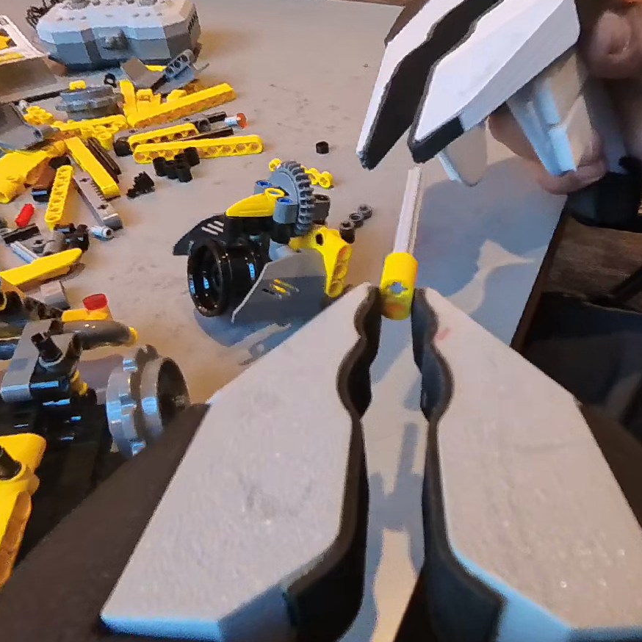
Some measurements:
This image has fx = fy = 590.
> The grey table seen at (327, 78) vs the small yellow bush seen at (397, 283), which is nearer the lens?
The small yellow bush
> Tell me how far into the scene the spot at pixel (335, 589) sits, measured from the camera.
7.0 cm
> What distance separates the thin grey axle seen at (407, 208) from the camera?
15.3 cm
